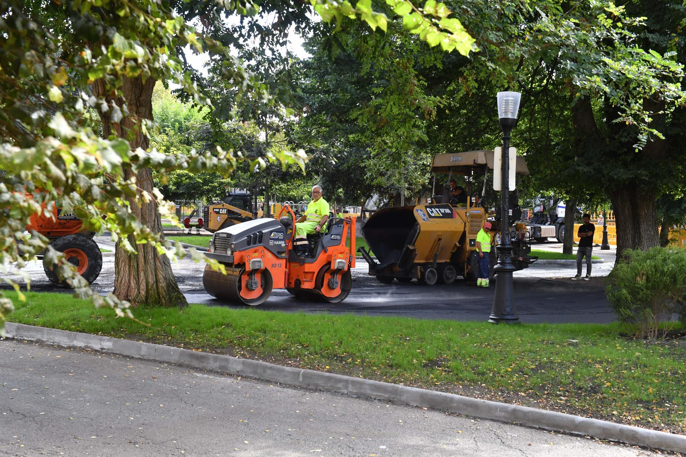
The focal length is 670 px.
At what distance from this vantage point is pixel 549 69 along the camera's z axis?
1642 cm

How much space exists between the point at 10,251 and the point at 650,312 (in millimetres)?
7773

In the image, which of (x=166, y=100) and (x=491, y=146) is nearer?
(x=491, y=146)

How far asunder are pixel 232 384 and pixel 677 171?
522 inches

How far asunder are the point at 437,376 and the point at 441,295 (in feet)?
24.4

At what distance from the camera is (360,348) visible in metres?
7.71

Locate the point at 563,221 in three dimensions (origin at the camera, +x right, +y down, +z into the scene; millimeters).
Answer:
(14622, -479, 44344)

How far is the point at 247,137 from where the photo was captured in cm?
3100

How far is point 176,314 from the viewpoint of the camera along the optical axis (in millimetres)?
9203

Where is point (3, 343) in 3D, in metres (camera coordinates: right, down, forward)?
(-4.33, 1.46, 8.51)

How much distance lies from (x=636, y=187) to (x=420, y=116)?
228 inches

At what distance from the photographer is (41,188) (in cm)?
290

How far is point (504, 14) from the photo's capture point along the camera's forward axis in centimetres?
1120

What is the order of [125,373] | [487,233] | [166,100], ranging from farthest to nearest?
[166,100], [487,233], [125,373]

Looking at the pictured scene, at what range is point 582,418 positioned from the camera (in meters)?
5.63

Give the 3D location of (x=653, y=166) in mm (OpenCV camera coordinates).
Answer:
(7386, -1467, 15852)

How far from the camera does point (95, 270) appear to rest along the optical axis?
1362 cm

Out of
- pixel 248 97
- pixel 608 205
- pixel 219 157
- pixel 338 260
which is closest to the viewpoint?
pixel 219 157

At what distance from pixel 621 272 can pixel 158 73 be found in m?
6.94

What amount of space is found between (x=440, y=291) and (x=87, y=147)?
13.2m

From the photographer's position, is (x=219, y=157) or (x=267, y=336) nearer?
(x=219, y=157)

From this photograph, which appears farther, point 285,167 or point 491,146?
point 491,146

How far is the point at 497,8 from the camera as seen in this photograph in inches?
384
